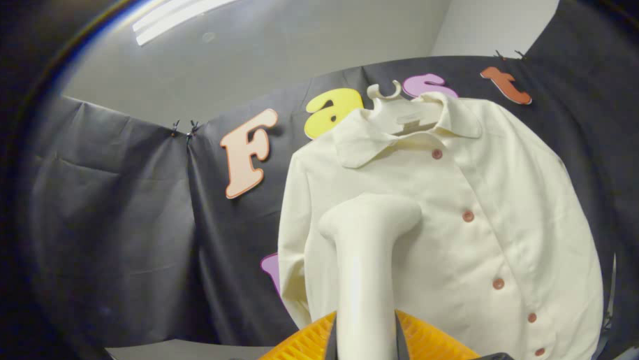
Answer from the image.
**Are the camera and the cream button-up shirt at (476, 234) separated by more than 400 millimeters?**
No

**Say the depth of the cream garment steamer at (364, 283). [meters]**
0.12 meters

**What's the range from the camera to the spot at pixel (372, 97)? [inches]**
16 inches

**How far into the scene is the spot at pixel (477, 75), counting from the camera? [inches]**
28 inches

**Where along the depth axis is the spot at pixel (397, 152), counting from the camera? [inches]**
12 inches

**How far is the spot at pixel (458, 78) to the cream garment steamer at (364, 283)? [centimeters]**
98 centimeters

